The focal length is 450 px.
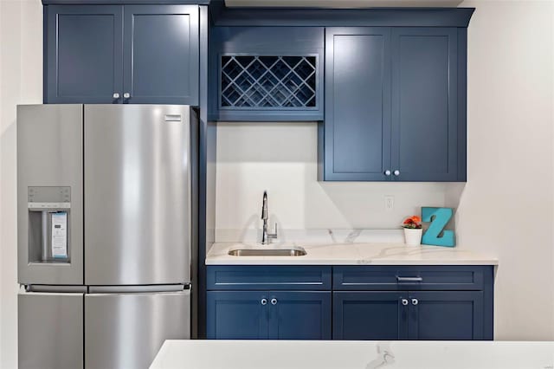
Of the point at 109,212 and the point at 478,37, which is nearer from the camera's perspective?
the point at 109,212

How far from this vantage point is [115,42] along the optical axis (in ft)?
7.98

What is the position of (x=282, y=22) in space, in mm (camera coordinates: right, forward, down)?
(34, 2725, -983)

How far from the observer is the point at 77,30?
244 cm

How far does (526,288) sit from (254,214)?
5.42 feet

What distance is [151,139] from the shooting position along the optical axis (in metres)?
2.22

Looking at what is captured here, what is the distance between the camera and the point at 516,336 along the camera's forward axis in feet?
7.39

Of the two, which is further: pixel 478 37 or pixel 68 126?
pixel 478 37

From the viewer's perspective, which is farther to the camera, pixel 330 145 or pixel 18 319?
pixel 330 145

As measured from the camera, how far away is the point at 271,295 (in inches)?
96.5

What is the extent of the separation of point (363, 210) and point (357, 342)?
6.61 ft

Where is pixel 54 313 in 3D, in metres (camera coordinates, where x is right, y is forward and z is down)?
(-1.10, 2.22, 0.64)

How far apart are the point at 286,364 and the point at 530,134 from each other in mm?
1783

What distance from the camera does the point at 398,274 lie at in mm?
2467

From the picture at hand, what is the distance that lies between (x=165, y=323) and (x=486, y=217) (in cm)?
186

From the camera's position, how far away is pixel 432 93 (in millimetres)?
2754

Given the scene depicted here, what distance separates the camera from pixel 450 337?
2.48 metres

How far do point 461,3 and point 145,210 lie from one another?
90.2 inches

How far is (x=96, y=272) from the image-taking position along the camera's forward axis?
2.21m

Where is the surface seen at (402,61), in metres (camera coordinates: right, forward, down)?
(0.77, 2.75, -0.75)

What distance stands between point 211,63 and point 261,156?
713mm
